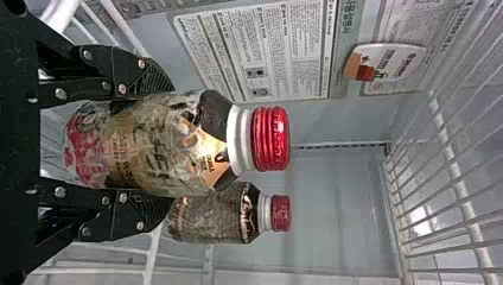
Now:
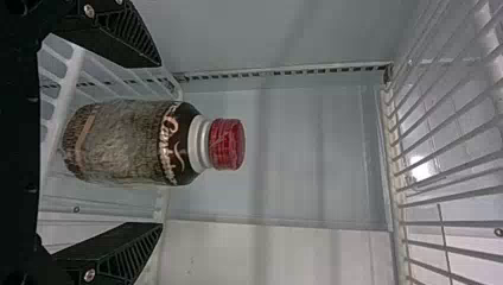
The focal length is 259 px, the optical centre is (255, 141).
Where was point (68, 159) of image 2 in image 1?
[171, 225]
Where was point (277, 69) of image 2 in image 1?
[301, 145]
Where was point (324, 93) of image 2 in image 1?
[338, 162]
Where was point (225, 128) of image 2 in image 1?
[283, 203]
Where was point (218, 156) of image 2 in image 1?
[278, 223]
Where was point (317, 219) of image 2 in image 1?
[339, 268]
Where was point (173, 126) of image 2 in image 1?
[248, 202]
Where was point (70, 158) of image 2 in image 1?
[173, 224]
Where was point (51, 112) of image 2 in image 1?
hidden
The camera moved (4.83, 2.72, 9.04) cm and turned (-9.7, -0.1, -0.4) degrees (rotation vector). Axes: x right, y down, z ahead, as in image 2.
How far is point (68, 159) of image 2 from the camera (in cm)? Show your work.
Same point in image 1: (171, 225)
Lens distortion: small
Without the rotation = (171, 225) rotated by (9.7, 0.1, 0.4) degrees = (174, 178)
Parallax in x = 174 − 68 = 106 px
Pixels from centre = 174 − 255 = -81 px
Depth = (focal length × move right − pixels from centre × move ahead) ÷ parallax = (259 × 4.83 − (-81) × 9.04) ÷ 106 = (1250.97 − (-732.24)) ÷ 106 = 1983.21 ÷ 106 = 18.7 cm
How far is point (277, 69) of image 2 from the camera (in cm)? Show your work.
Same point in image 1: (301, 145)
Lens distortion: small
Without the rotation = (301, 145) rotated by (9.7, 0.1, 0.4) degrees = (302, 101)
Parallax in y = 101 − 69 = 32 px
Pixels from centre = 101 − 141 = -40 px
Depth = (focal length × move down − pixels from centre × move ahead) ÷ parallax = (259 × 2.72 − (-40) × 9.04) ÷ 32 = (704.48 − (-361.6)) ÷ 32 = 1066.08 ÷ 32 = 33.3 cm
